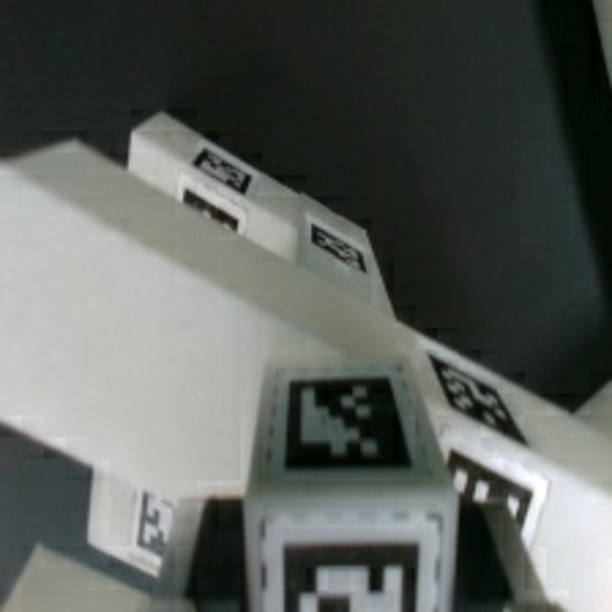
Q: Estimate how far from the lens the point at (148, 282) is. Report lengths in metres.
A: The camera is 0.102m from the point at (148, 282).
Q: Estimate how far from the lens the point at (211, 422) is. Report lengths in metres.
A: The camera is 0.107m from the point at (211, 422).
Q: Estimate how far from the lens the point at (474, 318) is. Report lengths in metres.
A: The camera is 0.194m from the point at (474, 318).
Q: Estimate how far from the lens the point at (375, 124) is. Report lengths in metres.
A: The camera is 0.181m from the point at (375, 124).
Q: Estimate how far from the lens the point at (591, 509) is. Report lengths in metres.
A: The camera is 0.114m from the point at (591, 509).
Q: Estimate how far from the lens the point at (110, 422) is. Report lengths in metres.
A: The camera is 0.107m from the point at (110, 422).
Q: Find the depth of the point at (523, 304). Report lengths in metres.
A: Somewhere near 0.193m.
